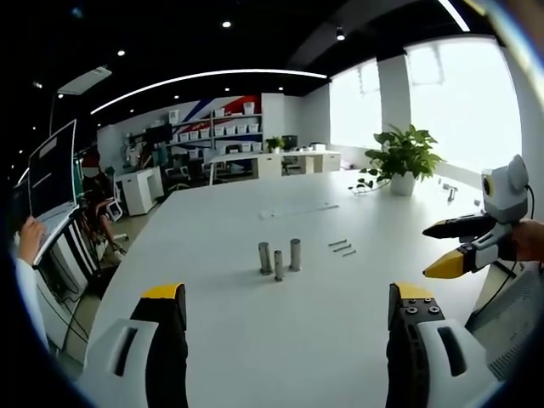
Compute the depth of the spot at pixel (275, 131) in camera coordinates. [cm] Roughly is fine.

527 cm.

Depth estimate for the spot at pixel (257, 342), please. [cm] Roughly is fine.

19 cm.

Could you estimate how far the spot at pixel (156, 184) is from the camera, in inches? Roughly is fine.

119 in.

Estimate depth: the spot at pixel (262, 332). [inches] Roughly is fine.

8 in.

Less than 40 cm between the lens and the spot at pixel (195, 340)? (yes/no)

Yes.

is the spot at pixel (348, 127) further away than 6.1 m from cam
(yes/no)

No.

